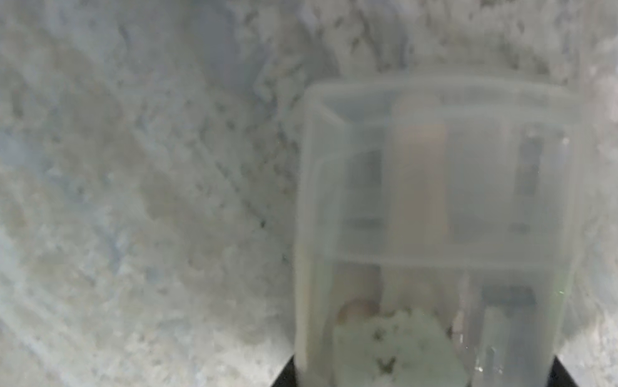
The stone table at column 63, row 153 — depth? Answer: It's 9.5 cm away.
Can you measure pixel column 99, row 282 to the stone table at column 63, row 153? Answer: 3.0 cm
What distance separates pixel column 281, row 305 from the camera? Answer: Its depth is about 10.2 cm.
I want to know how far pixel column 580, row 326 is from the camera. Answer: The depth is 8.4 cm.
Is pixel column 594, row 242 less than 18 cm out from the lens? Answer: Yes.
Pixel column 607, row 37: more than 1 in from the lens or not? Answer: Yes.
